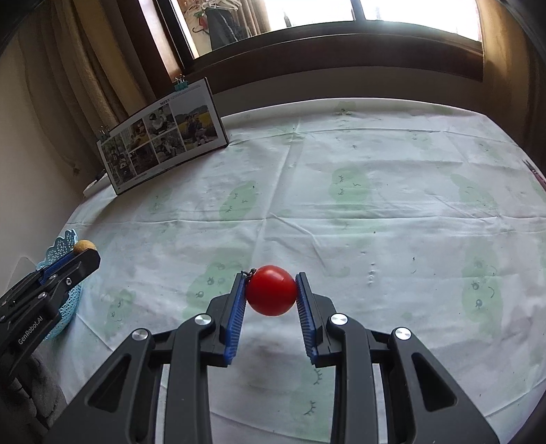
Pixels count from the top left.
Does the red tomato @ x=271, y=290 appear deeper in the image than the spot at pixel x=186, y=306? (yes/no)
=> No
I want to know how far the spot at pixel x=441, y=123 is from the camera. I need it in cm.
=> ~26.2 cm
Find the distance between the red tomato @ x=271, y=290 and the spot at pixel x=180, y=91. I need it in cm.
=> ~39.2 cm
